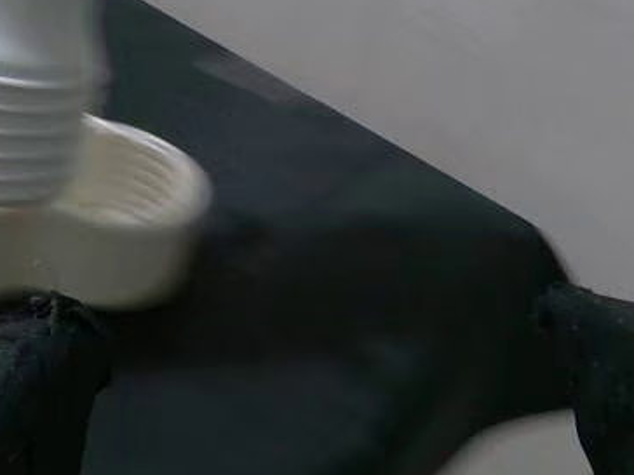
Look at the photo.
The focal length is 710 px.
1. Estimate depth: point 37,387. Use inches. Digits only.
3.0
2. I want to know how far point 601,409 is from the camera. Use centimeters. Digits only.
8.8
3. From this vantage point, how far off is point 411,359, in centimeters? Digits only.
27.0
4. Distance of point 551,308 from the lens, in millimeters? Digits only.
104
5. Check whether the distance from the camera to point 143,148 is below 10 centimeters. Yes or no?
No
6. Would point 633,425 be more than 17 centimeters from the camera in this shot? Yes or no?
No
